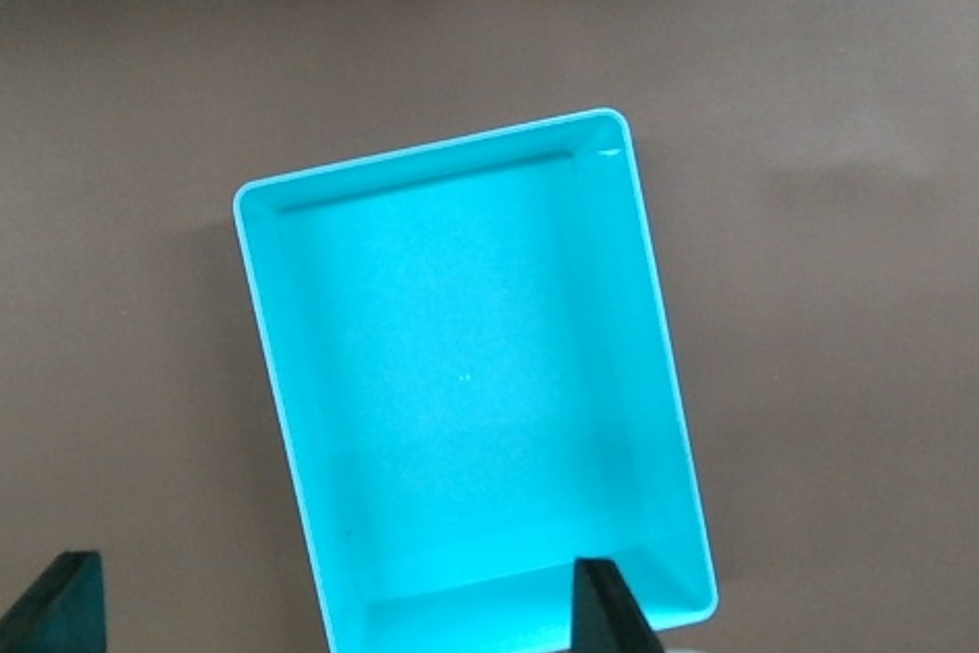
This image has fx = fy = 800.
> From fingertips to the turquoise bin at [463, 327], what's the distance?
roughly 16.6 in
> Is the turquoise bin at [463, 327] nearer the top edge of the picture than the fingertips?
yes
